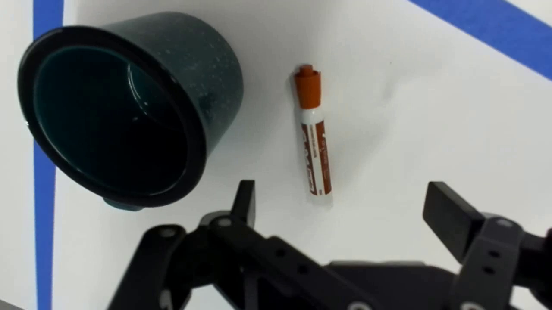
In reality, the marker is 1.7 cm wide.
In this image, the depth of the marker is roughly 21.5 cm.
